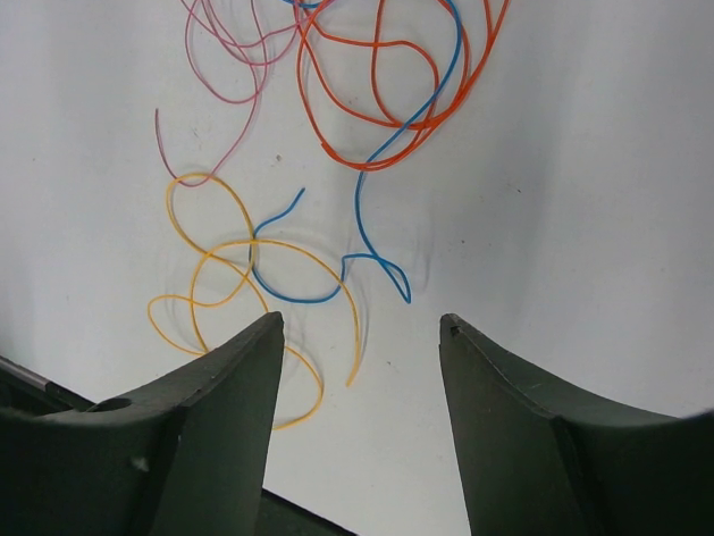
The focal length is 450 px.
Q: depth from camera for pixel (x=655, y=249)
(in inches) A rough figure will do.
A: 8in.
Q: Camera-to-pixel (x=453, y=118) range? (in inches) A rough figure will do.
A: 9in.
Q: I'd like the distance from the camera to pixel (x=594, y=468). (in inches) A rough figure will do.
A: 2in.
Q: In three-dimensional space, how far apart are pixel (x=453, y=118) and pixel (x=569, y=367)? (in inches) A rough figure will do.
A: 6in.
Q: Q: distance between pixel (x=191, y=274) and pixel (x=242, y=18)? (in inches) A rough figure will do.
A: 7in.
Q: pixel (x=569, y=367) vs pixel (x=191, y=274), which is further away
A: Pixel (x=191, y=274).
Q: Give me the range from the camera to pixel (x=347, y=403). (in inches) A rough figure will do.
A: 12in.
